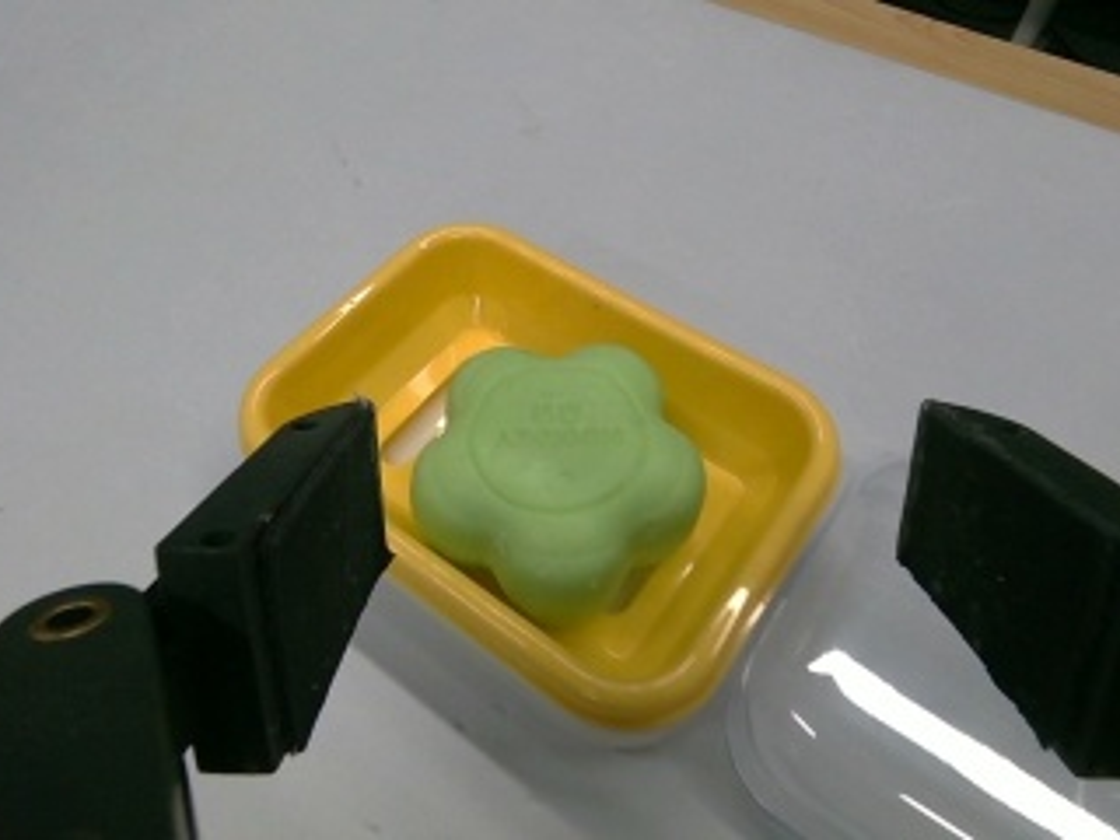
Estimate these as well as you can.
Q: Which side edge of the image is the small yellow dish at 764,428 not close to, right or left?
a) right
b) left
A: b
Q: Does the part of the small yellow dish at 764,428 lie within pixel columns width / 2 to width?
a) no
b) yes
A: b
